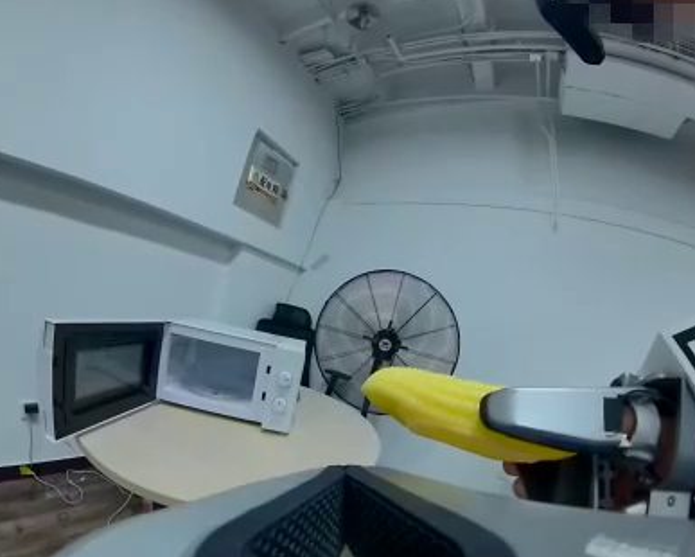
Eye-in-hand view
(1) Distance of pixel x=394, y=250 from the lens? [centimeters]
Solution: 204.6 centimeters.
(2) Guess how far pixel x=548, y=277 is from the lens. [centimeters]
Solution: 151.9 centimeters.
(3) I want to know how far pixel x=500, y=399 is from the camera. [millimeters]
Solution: 134 millimeters.
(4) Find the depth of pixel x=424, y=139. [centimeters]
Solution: 218.4 centimeters.
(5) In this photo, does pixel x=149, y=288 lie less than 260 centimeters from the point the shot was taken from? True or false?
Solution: True.
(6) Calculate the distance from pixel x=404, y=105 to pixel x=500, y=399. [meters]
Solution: 2.735 meters.
